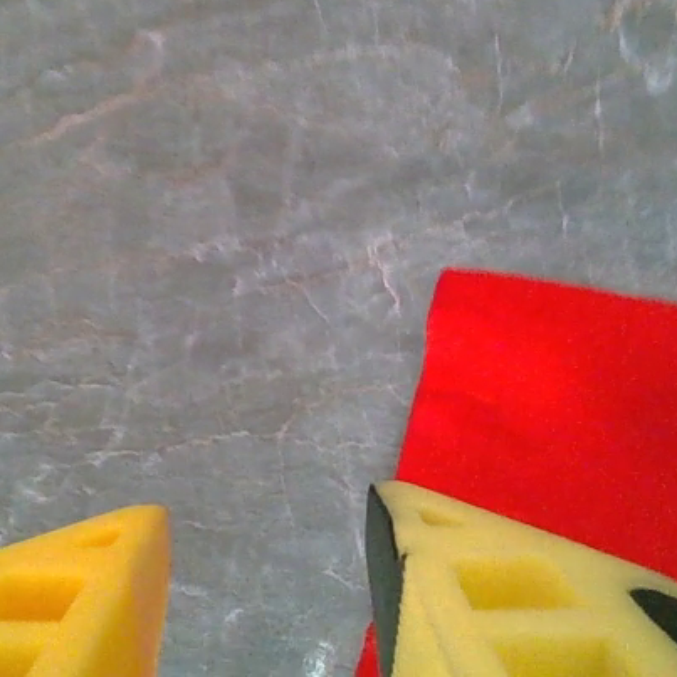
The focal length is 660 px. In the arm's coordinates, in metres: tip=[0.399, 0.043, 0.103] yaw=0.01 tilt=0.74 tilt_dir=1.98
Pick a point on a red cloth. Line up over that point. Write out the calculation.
Red cloth: pixel (629, 425)
Where the gripper would land: (383, 473)
Error right in the image ≈ 0.059 m
Error up in the image ≈ 0.011 m
Image right, in the arm's axes = (cos(yaw), sin(yaw)) = (cos(0.01), sin(0.01)) = (1.000, 0.010)
Image up, in the arm's axes = (-sin(yaw), cos(yaw)) = (-0.010, 1.000)
Move = error right × image right + error up × image up = 0.059 × (1.000, 0.010) + 0.011 × (-0.010, 1.000) = (0.059, 0.012) m
Target = tip + move = (0.399, 0.043) + (0.059, 0.012) = (0.458, 0.055) m
Distance to move = √(0.059² + 0.012²) = 0.060 m
Lined up to begin with (within 0.02 m)? 0.060 ≥ 0.02, so no
